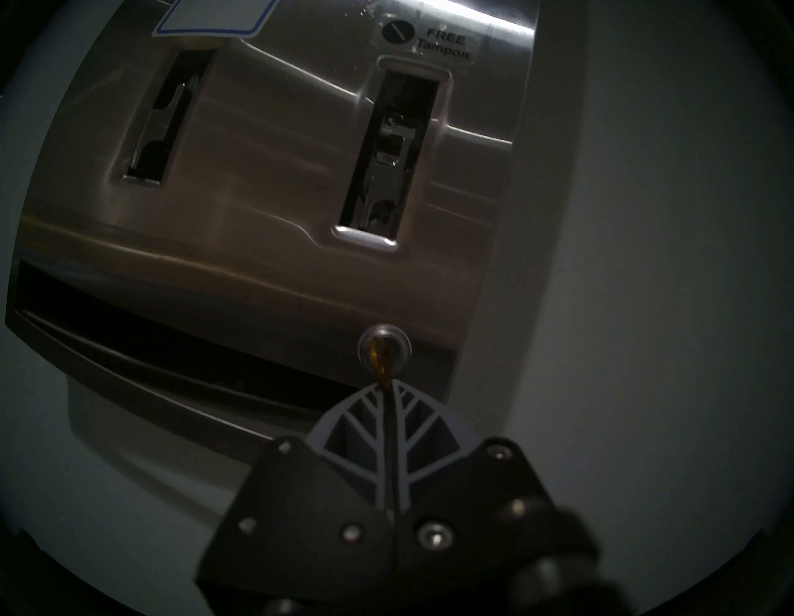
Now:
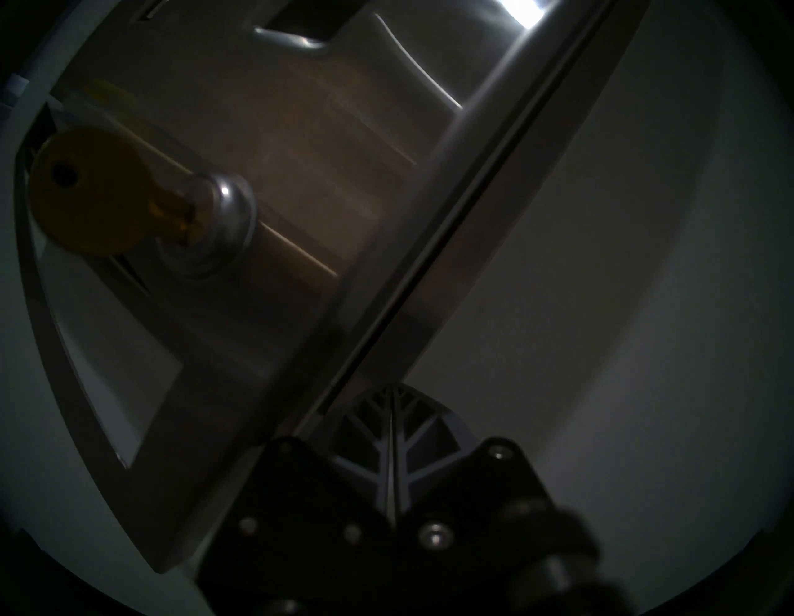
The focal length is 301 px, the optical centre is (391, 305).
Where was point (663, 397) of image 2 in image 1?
[603, 315]
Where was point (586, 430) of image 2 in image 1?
[559, 355]
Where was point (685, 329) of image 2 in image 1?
[603, 265]
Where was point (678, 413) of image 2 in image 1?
[617, 321]
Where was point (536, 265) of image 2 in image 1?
[492, 261]
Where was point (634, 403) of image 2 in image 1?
[584, 326]
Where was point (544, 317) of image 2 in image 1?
[508, 294]
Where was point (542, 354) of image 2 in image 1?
[515, 318]
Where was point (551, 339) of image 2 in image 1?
[518, 307]
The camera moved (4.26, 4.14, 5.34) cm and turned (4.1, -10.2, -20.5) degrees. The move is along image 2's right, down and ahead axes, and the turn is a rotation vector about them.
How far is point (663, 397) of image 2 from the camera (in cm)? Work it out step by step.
Match in image 1: (603, 315)
Lens distortion: too large to triangulate
Depth by eye ~ 15.9 cm
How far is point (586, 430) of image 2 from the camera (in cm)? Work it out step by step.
Match in image 1: (559, 355)
Lens distortion: too large to triangulate
Depth by eye ~ 16.2 cm
